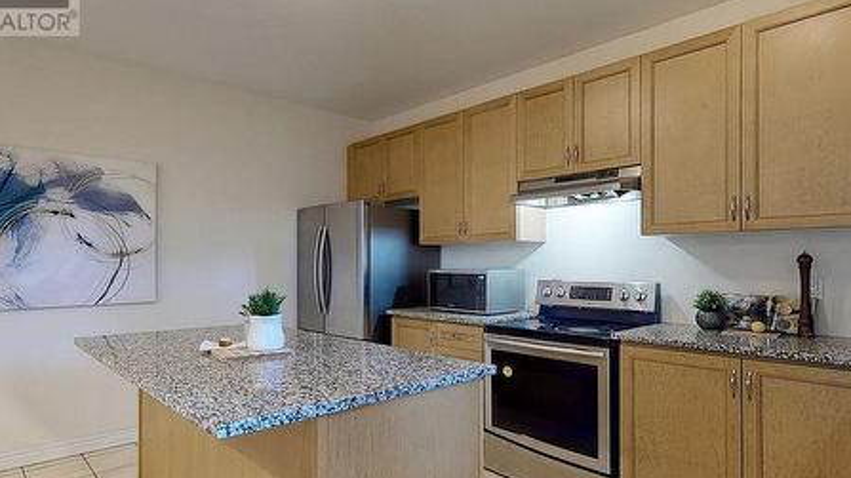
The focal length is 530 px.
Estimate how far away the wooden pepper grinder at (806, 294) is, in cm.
231.8
